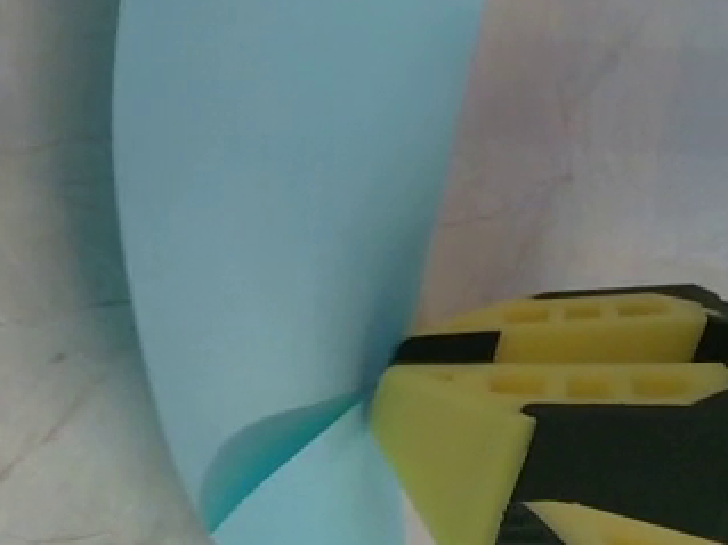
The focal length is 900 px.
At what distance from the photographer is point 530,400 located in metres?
0.163

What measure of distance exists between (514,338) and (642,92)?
136 millimetres

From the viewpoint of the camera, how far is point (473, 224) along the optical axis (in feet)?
0.737

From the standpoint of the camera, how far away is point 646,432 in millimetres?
151

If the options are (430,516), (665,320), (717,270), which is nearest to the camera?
(430,516)

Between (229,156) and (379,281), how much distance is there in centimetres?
5.4

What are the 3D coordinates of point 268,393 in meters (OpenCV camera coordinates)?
(-0.018, 0.022, 0.168)

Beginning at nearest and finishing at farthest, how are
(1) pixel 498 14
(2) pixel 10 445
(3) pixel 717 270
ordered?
(2) pixel 10 445, (1) pixel 498 14, (3) pixel 717 270

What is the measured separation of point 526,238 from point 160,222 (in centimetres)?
13.1

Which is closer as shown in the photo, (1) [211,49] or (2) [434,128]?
(1) [211,49]

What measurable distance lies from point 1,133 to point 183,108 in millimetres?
33

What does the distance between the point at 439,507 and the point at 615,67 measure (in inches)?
6.30

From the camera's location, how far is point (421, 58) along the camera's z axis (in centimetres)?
18.6

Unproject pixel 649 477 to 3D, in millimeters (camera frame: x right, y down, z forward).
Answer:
(44, 32, 153)

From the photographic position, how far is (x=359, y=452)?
19.3 cm

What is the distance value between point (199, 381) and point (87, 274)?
0.105 feet

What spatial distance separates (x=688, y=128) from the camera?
33.9 centimetres

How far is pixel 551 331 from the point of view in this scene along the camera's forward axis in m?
0.195

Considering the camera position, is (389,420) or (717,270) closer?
(389,420)

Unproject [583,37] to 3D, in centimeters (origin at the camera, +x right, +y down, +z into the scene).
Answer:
(5.9, -6.5, 25.6)

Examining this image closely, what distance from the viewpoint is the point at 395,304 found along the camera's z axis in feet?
0.649

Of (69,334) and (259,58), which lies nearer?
(69,334)

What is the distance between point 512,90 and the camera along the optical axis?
228 millimetres
